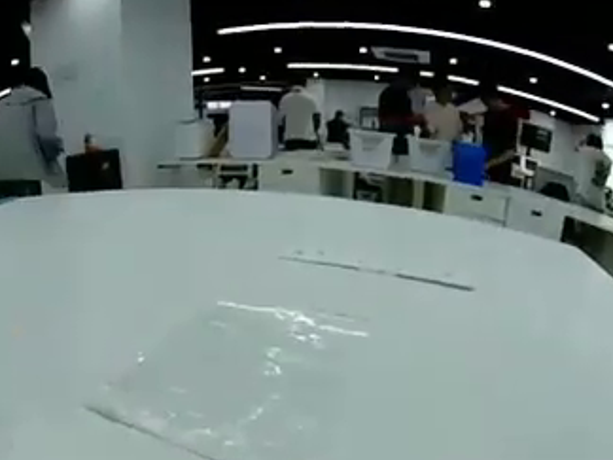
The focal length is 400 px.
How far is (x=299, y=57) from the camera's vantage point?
232.36 inches

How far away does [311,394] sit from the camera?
0.29m

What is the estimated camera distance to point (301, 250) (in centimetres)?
65.6

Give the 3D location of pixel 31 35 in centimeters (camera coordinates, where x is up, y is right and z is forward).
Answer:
(186.4, -210.2, 253.3)

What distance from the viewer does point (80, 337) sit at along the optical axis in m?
0.34

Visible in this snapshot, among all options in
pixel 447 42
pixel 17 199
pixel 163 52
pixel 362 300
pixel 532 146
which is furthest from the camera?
pixel 447 42

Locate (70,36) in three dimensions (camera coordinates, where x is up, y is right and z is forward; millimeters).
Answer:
(1662, -1661, 2498)

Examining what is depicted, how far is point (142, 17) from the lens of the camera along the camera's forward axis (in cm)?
262.5

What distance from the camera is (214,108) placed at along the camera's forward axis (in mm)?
5320

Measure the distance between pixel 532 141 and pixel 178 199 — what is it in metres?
5.02

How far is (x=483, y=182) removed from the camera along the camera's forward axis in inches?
102.44

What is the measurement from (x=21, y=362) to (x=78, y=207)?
90.4 cm

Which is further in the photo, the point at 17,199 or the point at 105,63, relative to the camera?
the point at 105,63

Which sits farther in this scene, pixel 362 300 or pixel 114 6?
pixel 114 6

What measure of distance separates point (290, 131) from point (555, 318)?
394.9 cm

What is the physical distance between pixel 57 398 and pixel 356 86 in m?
6.39

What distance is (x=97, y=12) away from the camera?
7.972 ft

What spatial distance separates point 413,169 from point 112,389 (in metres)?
2.61

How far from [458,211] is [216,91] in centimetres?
411.3

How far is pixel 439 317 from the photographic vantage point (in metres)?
0.45

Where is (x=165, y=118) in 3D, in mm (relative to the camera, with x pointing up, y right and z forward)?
(935, -1051, 2970)

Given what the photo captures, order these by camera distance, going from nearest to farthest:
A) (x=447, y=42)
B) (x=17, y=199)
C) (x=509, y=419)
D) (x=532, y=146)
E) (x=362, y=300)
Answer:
(x=509, y=419), (x=362, y=300), (x=17, y=199), (x=532, y=146), (x=447, y=42)

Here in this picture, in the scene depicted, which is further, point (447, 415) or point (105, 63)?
point (105, 63)
